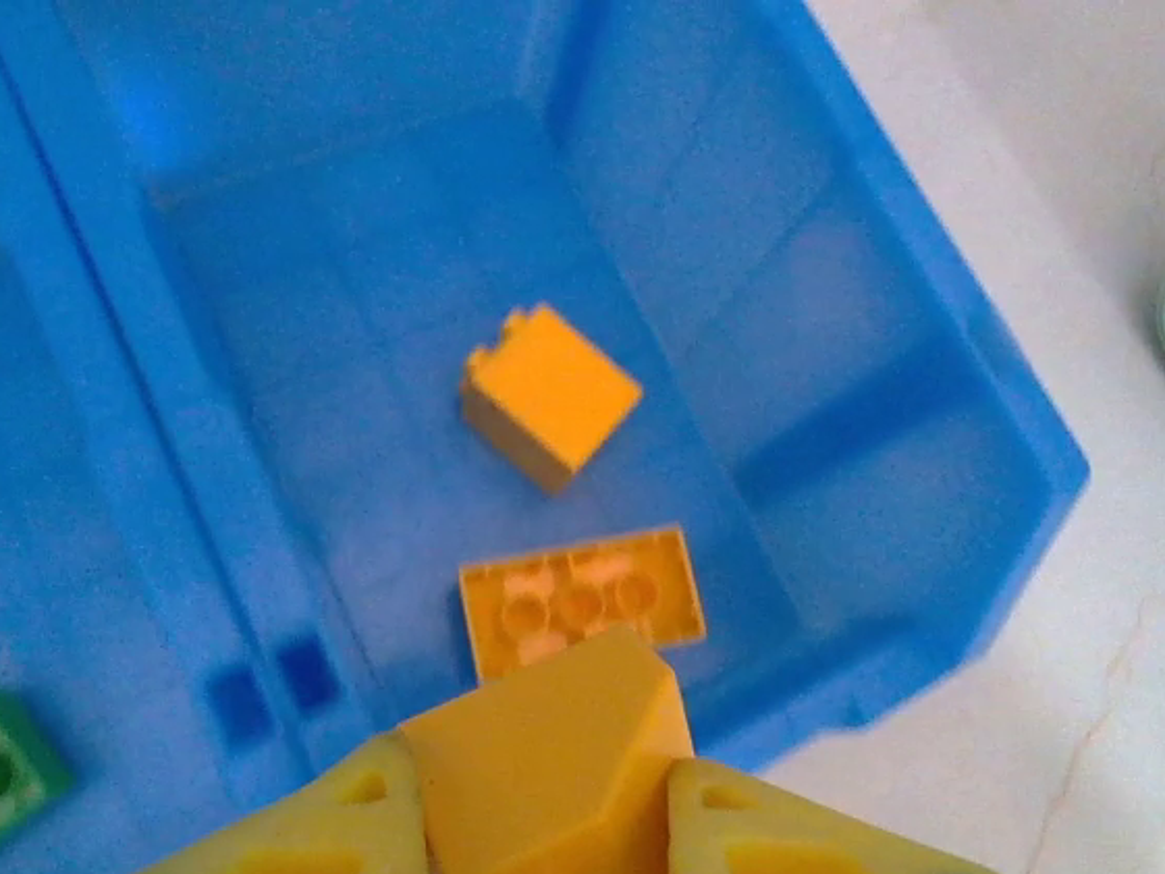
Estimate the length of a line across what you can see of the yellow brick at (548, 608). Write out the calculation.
Real span ≈ 6.4 cm
Edge pixels: (469, 624), (695, 581)
Span in the image = √((695 − 469)² + (624 − 581)²) = 230 px
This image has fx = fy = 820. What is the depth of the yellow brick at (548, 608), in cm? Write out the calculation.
Depth = focal length × real span ÷ span in the image = 820 × 6.4 ÷ 230 = 22.8 cm
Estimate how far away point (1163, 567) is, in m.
0.29
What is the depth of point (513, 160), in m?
0.27
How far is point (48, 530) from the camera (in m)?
0.22
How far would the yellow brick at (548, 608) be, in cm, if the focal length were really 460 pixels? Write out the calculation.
Depth = focal length × real span ÷ span in the image = 460 × 6.4 ÷ 230 = 12.8 cm
